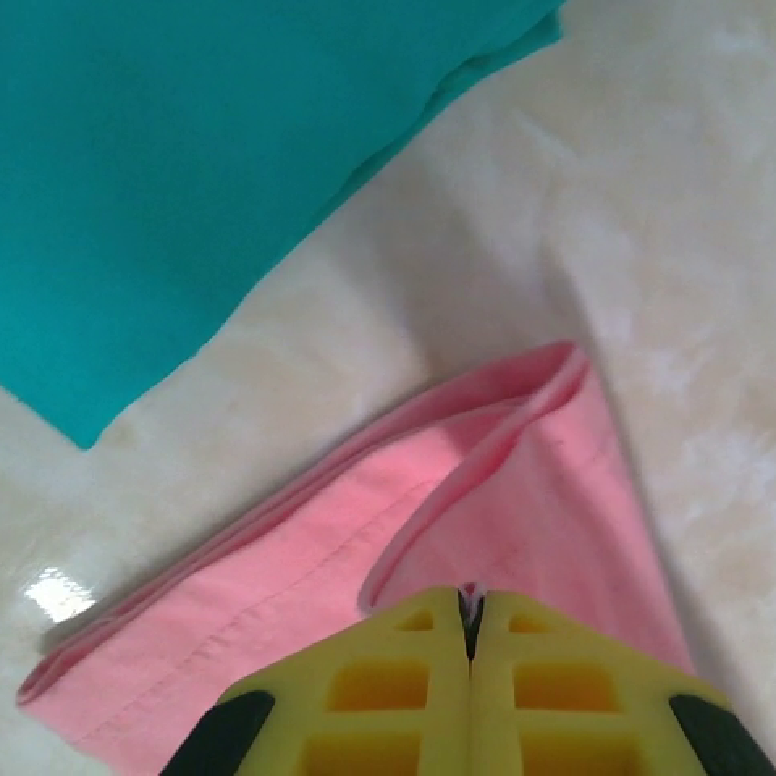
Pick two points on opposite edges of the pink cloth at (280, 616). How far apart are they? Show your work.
Actual span ≈ 16.8 cm
Edge pixels: (18, 700), (638, 502)
Span in pixels = √((638 - 18)² + (700 - 502)²) = 651 px
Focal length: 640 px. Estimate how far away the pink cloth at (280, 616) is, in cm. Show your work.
Depth = focal length × actual span / span in pixels = 640 × 16.8 / 651 = 16.5 cm
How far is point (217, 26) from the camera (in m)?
0.108
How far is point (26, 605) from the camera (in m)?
0.148
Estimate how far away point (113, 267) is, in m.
0.107
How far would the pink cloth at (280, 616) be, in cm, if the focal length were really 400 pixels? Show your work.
Depth = focal length × actual span / span in pixels = 400 × 16.8 / 651 = 10.3 cm
